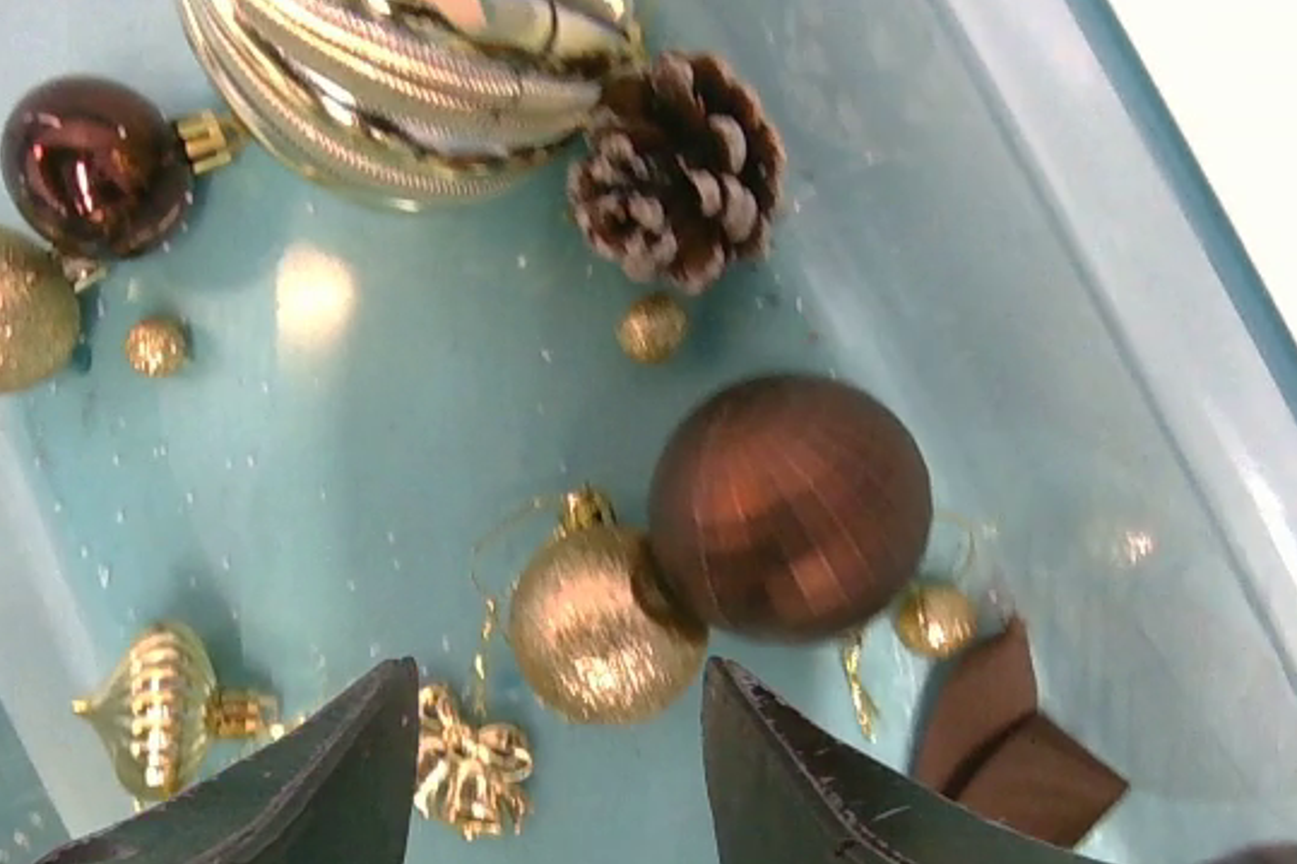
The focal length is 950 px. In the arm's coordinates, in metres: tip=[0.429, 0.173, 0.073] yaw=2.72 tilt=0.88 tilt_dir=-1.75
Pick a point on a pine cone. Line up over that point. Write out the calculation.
Pine cone: pixel (674, 196)
Where the gripper would land: (588, 665)
Gap right in the picture ~ 0.016 m
Gap up in the picture ~ 0.082 m
Picture right, in the arm's axes = (cos(yaw), sin(yaw)) = (cos(2.72), sin(2.72)) = (-0.912, 0.409)
Picture up, in the arm's axes = (-sin(yaw), cos(yaw)) = (-0.409, -0.912)
Move = gap right * picture right + gap up * picture up = 0.016 * (-0.912, 0.409) + 0.082 * (-0.409, -0.912) = (-0.048, -0.068) m
New position = tip + move = (0.429, 0.173) + (-0.048, -0.068) = (0.381, 0.105) m
Length of the move = sqrt((-0.048)**2 + (-0.068)**2) = 0.083 m
Lined up to begin with (within 0.02 m)? 0.083 >= 0.02, so no
